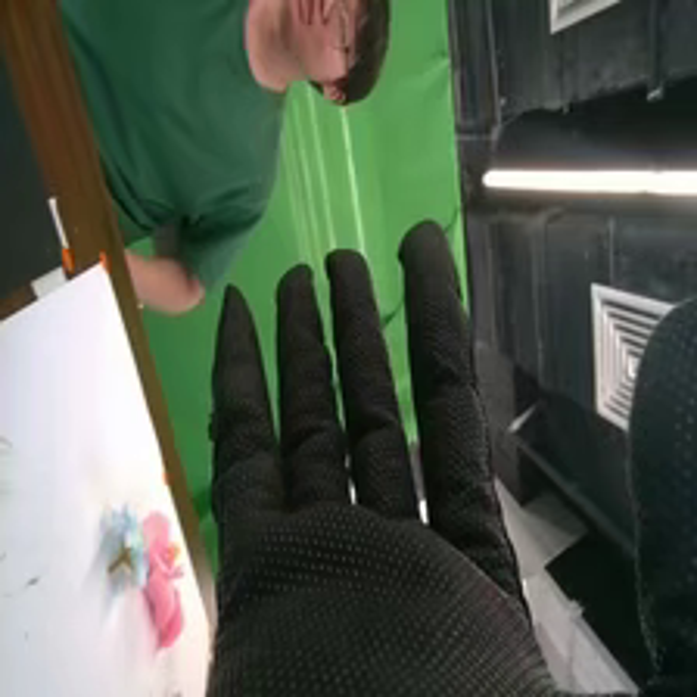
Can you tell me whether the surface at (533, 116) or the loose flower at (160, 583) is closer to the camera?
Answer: the loose flower at (160, 583)
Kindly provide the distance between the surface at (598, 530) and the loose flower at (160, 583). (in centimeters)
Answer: approximately 335.7 centimeters
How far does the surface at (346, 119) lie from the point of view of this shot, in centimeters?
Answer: approximately 142.2 centimeters
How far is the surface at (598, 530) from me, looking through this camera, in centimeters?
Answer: approximately 279.5 centimeters
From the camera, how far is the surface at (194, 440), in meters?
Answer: approximately 1.301 meters
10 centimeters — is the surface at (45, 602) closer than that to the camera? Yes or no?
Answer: no
